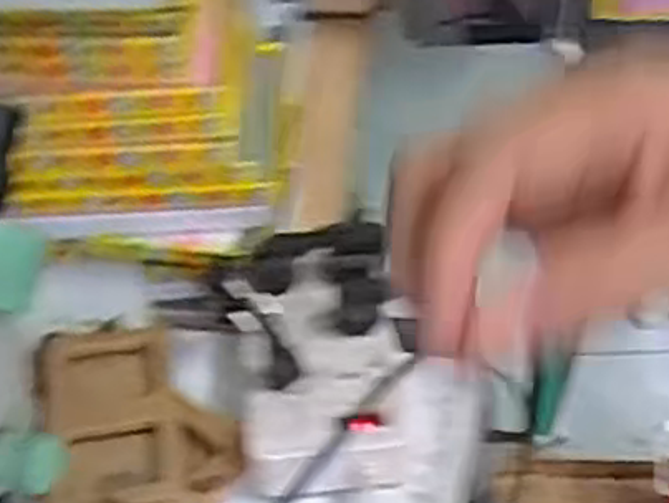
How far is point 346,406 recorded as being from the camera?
2.294 feet

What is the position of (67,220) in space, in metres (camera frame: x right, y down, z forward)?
(-0.198, -0.021, 0.857)

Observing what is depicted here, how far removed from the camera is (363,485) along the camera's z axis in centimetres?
68.5

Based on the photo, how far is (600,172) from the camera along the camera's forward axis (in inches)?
11.04

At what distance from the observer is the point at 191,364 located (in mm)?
788

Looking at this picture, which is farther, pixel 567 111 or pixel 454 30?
pixel 454 30

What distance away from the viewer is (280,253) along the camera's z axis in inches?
31.17

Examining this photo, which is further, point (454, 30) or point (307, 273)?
point (454, 30)

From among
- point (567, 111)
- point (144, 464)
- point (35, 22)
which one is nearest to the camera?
point (567, 111)

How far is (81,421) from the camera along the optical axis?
71.8 centimetres

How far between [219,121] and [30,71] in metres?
0.131

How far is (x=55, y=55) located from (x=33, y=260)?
257 millimetres

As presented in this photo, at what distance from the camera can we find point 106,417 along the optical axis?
717 mm

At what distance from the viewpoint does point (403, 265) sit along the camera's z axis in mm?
309

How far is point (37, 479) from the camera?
57.7 centimetres

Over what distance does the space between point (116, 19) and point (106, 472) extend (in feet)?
0.984

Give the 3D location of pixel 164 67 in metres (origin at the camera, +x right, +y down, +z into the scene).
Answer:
(-0.116, -0.126, 0.801)

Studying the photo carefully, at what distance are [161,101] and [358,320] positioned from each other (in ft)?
0.710

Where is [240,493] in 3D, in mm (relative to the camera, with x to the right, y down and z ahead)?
(-58, 151, 687)

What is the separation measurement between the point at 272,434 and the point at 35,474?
0.155m

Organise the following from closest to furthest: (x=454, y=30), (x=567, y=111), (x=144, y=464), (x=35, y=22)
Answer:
1. (x=567, y=111)
2. (x=144, y=464)
3. (x=35, y=22)
4. (x=454, y=30)

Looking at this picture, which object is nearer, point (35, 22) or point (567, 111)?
point (567, 111)

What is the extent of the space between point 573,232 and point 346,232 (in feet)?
1.672
